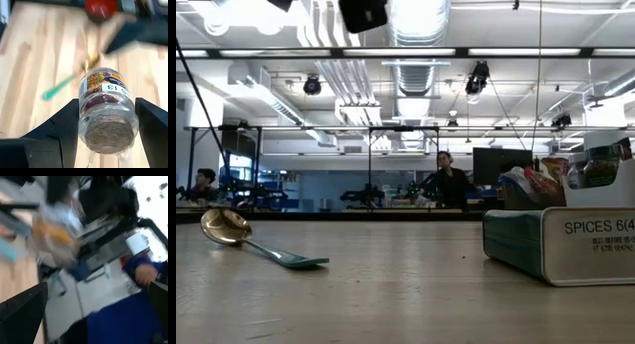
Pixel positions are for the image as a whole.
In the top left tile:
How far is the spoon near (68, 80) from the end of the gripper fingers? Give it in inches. around 14.0 in
